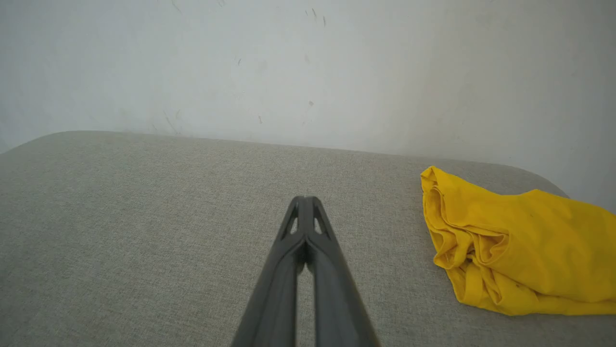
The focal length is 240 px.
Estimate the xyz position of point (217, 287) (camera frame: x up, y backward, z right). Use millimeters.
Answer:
(-101, -206, -78)

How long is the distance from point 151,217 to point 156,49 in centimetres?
43.6

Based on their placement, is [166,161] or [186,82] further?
[186,82]

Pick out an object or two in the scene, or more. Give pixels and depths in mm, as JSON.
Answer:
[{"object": "desk", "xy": [144, 217], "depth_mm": 273}]

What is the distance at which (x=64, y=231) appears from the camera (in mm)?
256

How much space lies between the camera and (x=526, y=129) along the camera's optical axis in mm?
454

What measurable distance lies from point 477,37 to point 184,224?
1.730 feet

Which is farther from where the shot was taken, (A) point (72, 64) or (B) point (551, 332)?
(A) point (72, 64)

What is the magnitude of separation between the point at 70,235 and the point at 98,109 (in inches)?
22.65

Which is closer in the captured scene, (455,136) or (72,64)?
(455,136)

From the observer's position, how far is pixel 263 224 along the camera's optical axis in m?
0.265

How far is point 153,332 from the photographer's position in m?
0.180

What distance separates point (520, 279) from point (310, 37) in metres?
0.458

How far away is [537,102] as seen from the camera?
423 millimetres

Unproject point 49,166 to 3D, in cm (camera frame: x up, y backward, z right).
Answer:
(0.9, -38.4, -43.7)

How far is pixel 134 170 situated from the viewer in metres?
0.360

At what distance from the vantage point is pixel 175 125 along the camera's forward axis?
24.81 inches

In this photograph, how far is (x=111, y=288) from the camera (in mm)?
205
